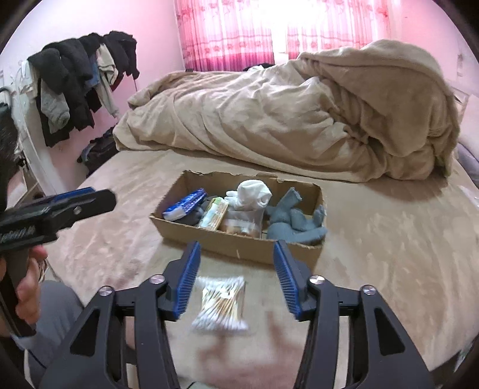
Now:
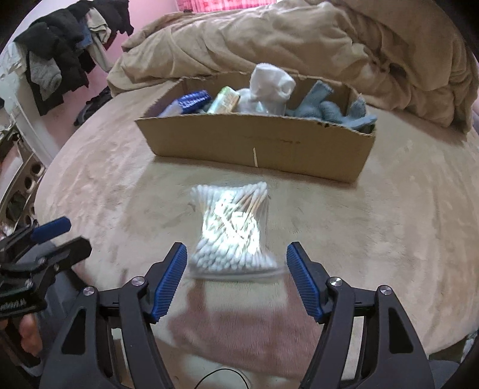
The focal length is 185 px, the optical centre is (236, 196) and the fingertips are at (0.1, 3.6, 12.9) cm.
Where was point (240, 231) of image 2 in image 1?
[225, 307]
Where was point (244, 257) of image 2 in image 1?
[227, 322]
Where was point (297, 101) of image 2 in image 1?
[276, 199]
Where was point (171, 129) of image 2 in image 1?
[176, 230]
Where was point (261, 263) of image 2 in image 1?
[238, 326]
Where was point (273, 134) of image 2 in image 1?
[249, 246]
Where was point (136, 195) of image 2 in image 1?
[151, 271]
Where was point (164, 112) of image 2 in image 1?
[170, 212]
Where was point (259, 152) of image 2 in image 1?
[240, 252]
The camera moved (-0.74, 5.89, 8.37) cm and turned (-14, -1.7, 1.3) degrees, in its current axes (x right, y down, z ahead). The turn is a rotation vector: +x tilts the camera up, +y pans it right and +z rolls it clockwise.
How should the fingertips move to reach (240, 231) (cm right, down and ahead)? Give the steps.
In image 1: (225, 307)
Lens distortion: too large to triangulate
Depth by eye ≈ 13.5 cm
Right of the camera = (x - centre x) × depth / focal length = (240 - 236) × 13.5 / 185 = 0.3 cm
Down from the camera = (y - centre y) × depth / focal length = (231 - 196) × 13.5 / 185 = 2.6 cm
Offset = (right, down, depth) - fingertips = (0.3, 2.6, 13.5) - (0.1, 3.6, 12.9) = (0.2, -1.0, 0.6) cm
Between the fingers? maybe
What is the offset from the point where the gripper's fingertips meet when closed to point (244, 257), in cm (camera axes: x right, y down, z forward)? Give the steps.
In image 1: (227, 322)
Lens distortion: too large to triangulate
Depth by eye ≈ 12.8 cm
Right of the camera ≈ 0.6 cm
Down from the camera ≈ 4.4 cm
Offset = (right, down, depth) - fingertips = (0.6, 4.4, 12.8) - (0.1, 3.6, 12.9) = (0.5, 0.8, -0.1) cm
Between the fingers? yes
